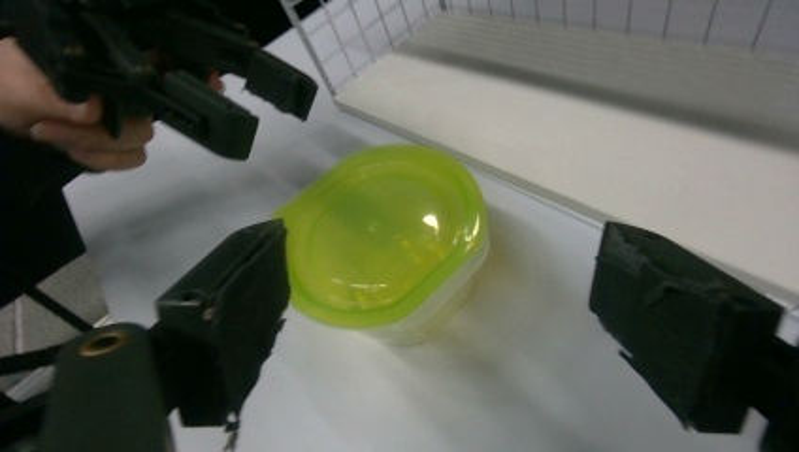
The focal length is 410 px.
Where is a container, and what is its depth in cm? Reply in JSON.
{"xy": [385, 234], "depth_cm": 19.6}
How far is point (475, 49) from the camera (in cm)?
34.8
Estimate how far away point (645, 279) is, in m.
0.076
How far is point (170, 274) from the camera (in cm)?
31.2
